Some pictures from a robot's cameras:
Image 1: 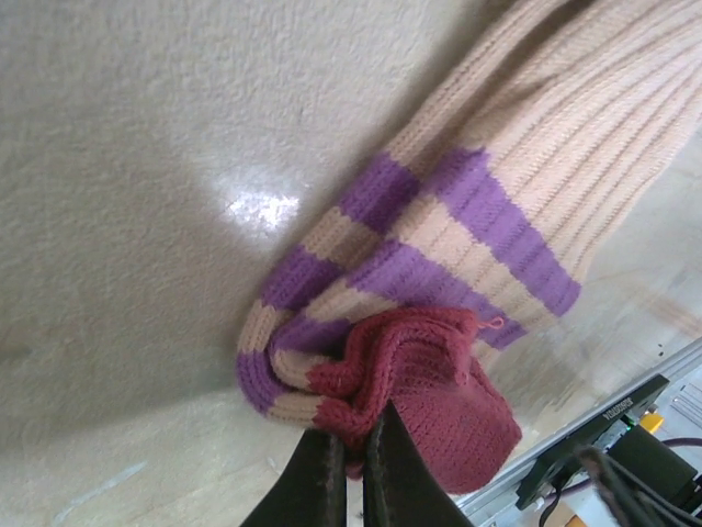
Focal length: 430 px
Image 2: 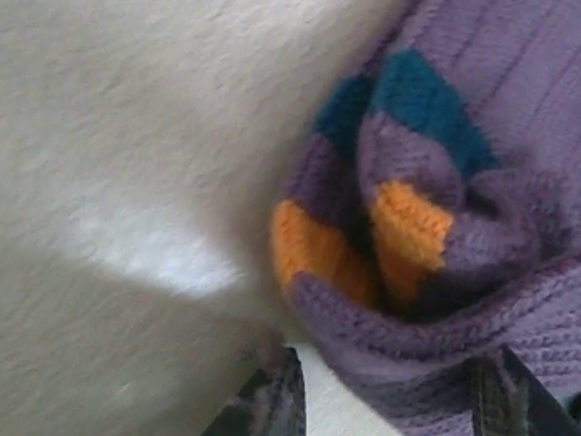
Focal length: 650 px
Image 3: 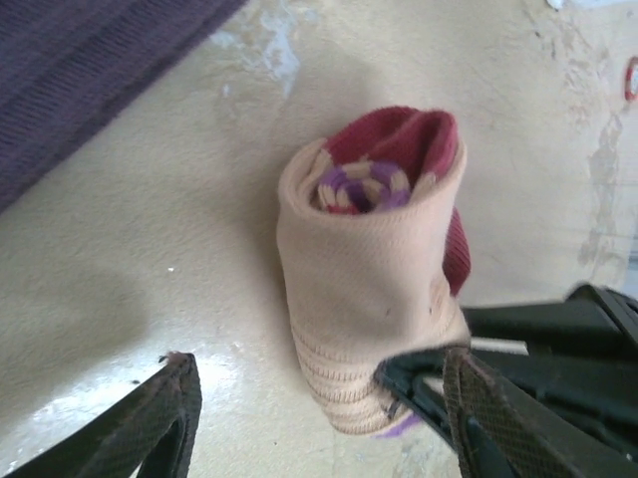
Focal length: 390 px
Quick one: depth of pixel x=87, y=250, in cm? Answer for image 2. 7.7
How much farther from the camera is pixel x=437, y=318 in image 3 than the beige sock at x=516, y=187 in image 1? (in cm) 2.7
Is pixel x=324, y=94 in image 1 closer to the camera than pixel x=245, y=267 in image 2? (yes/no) Yes
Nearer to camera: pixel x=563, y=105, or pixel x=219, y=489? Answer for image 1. pixel x=563, y=105
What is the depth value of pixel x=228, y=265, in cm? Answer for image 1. 7.3
